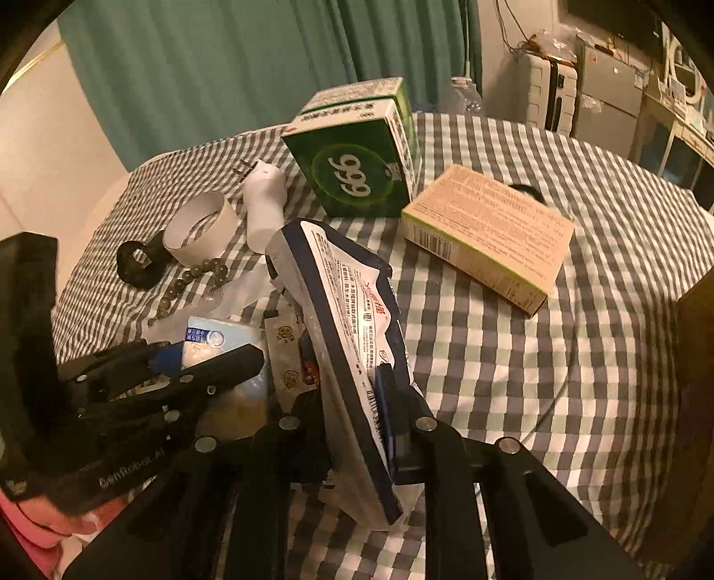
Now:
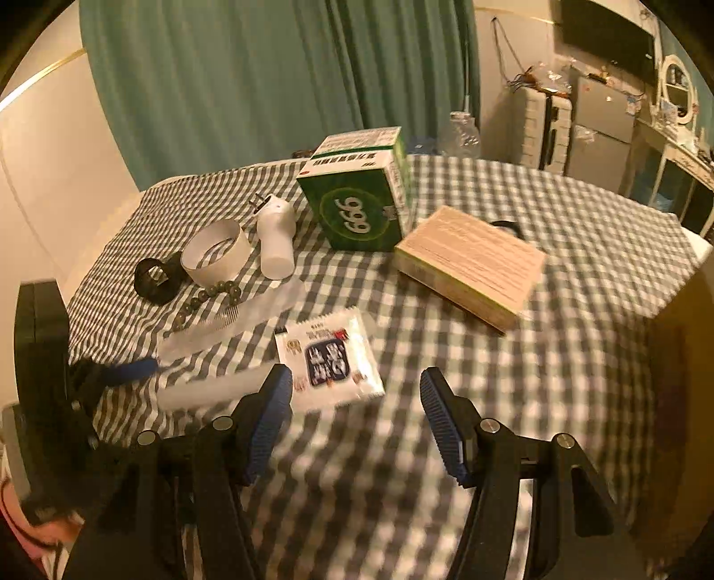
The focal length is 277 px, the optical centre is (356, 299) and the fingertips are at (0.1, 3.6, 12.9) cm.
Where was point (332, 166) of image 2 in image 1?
[323, 120]
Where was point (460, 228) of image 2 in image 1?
[476, 190]
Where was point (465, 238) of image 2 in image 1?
[482, 201]
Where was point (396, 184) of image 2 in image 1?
[401, 139]
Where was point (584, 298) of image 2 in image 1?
[612, 276]
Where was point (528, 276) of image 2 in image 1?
[556, 247]
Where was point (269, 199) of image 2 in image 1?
[256, 165]
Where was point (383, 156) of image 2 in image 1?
[384, 106]
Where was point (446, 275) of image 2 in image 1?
[462, 244]
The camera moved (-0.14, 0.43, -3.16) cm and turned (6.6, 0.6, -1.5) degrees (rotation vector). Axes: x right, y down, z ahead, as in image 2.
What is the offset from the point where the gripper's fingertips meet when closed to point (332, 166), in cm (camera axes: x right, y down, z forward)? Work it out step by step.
Match in image 1: (323, 120)
Lens distortion: too large to triangulate
Depth by eye ≈ 19.2 cm
Right of the camera ≈ -1.9 cm
Down from the camera ≈ -10.2 cm
From the fingertips = (right, down, depth) - fingertips = (-1.9, -10.2, 19.2) - (0.1, 3.6, 12.9) = (-2.0, -13.8, 6.3) cm
Is that point where the fingertips would close? no
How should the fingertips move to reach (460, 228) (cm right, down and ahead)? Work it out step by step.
Match in image 1: (476, 190)
Lens distortion: too large to triangulate
Depth by eye ≈ 20.4 cm
Right of the camera ≈ 8.3 cm
Down from the camera ≈ -5.7 cm
From the fingertips = (right, down, depth) - fingertips = (8.3, -5.7, 20.4) - (0.1, 3.6, 12.9) = (8.2, -9.3, 7.5) cm
Is that point where the fingertips would close? no
